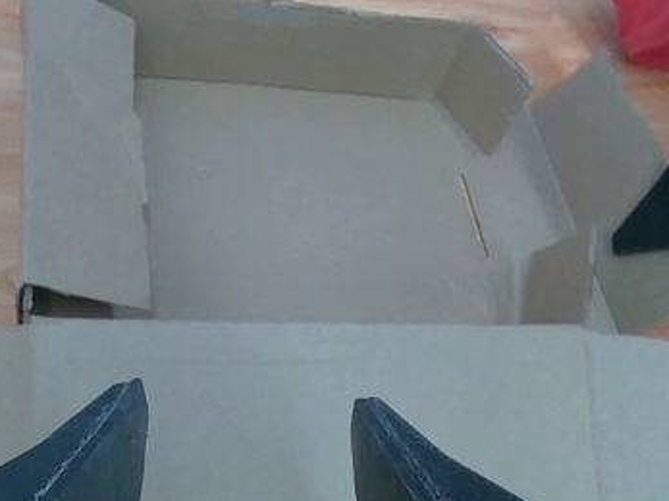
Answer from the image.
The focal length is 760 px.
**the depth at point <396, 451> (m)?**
0.108

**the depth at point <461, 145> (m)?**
0.500

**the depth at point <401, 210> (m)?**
0.452

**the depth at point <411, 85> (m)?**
0.500

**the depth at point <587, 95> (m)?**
0.504

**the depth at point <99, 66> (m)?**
0.374

